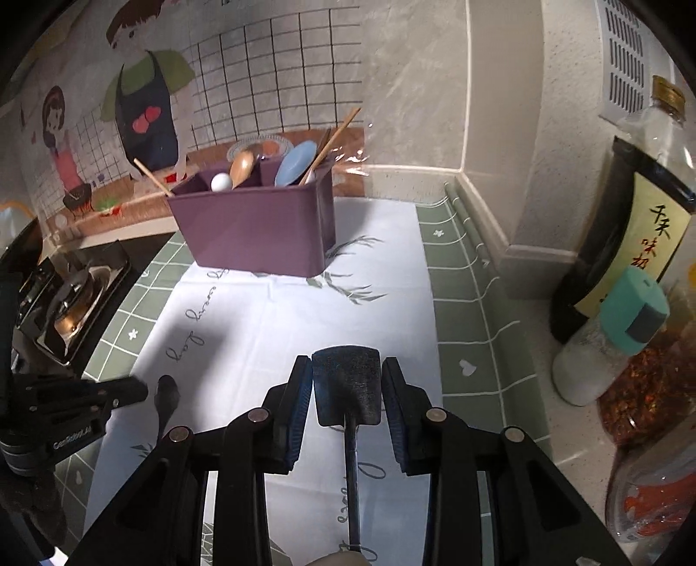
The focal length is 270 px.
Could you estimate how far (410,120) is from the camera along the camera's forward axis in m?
0.307

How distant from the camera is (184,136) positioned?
0.335 meters

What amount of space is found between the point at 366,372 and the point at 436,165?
34.9 centimetres

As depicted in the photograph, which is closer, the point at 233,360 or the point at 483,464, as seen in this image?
the point at 483,464

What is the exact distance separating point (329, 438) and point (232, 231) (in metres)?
0.215

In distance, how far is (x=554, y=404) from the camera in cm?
15.9

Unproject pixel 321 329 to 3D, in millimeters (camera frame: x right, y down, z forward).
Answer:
(-22, 29, 233)

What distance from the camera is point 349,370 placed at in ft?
0.394

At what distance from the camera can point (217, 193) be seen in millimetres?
221

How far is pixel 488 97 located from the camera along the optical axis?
0.690 feet

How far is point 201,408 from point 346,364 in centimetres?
14.6

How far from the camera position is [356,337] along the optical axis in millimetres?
225

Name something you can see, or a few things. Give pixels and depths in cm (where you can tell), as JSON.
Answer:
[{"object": "stove burner", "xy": [74, 305]}, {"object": "chili jar", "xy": [653, 392]}, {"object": "white mat", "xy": [261, 314], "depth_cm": 24.9}, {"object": "dark sauce bottle", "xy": [631, 244]}, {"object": "purple utensil caddy", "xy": [257, 231], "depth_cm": 24.7}, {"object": "teal-capped shaker", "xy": [609, 340]}]

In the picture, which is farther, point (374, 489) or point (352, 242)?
point (352, 242)

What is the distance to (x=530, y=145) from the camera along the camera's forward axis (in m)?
0.154

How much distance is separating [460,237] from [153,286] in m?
0.400

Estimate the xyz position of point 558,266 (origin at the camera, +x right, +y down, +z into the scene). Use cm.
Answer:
(21.3, -3.0, 20.7)

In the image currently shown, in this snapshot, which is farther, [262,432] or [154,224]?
[154,224]
